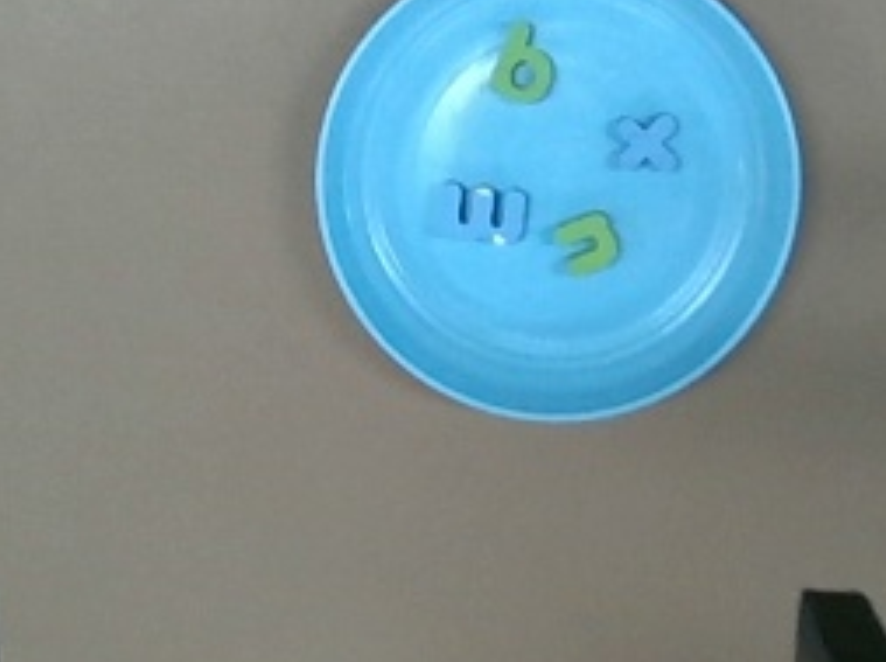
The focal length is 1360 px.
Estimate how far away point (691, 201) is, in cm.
57.9
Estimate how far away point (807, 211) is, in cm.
58.4
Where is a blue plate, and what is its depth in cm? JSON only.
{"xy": [558, 173], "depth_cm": 58.0}
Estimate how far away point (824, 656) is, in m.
0.136
